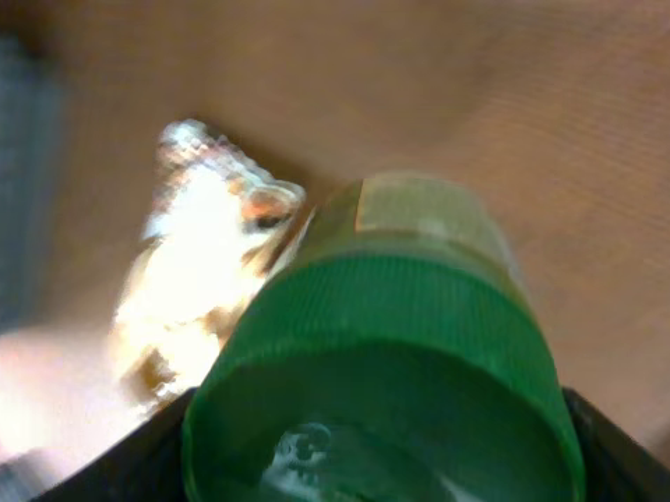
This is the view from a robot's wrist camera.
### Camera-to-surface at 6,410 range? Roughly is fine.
approx. 610 mm

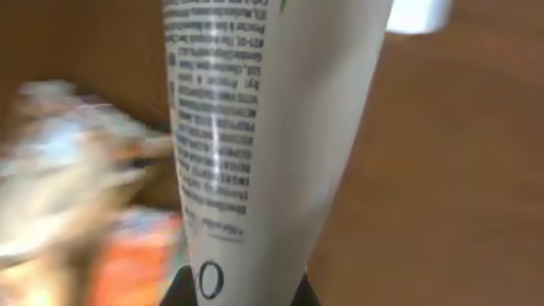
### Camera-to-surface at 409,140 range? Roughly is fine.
approx. 353 mm

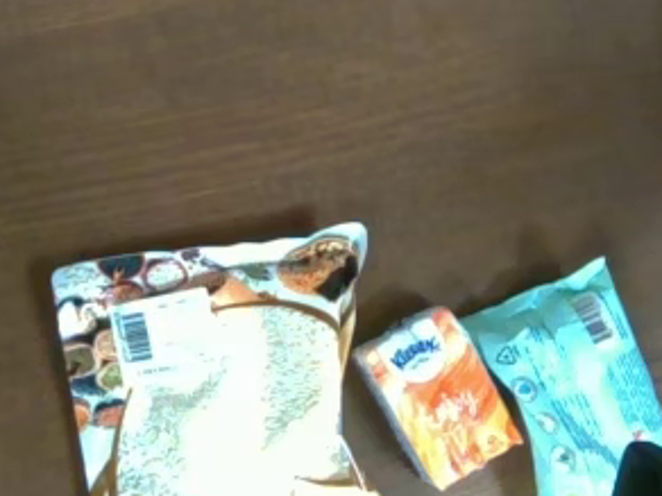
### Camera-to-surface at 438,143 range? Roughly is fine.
approx. 408 mm

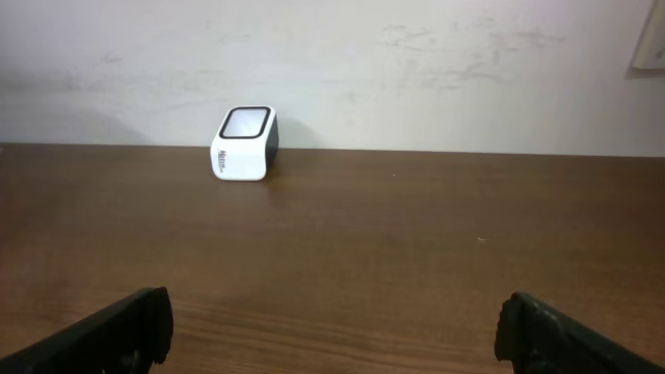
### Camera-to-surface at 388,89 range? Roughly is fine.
approx. 573 mm

